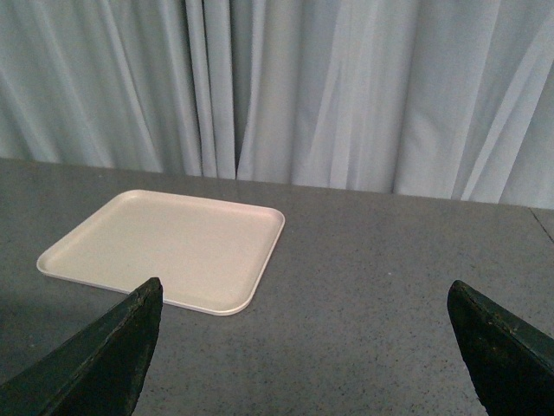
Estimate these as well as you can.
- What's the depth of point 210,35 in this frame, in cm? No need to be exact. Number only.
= 54
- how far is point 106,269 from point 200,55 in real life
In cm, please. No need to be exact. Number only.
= 36
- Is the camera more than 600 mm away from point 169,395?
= No
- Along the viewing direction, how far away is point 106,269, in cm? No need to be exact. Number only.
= 46
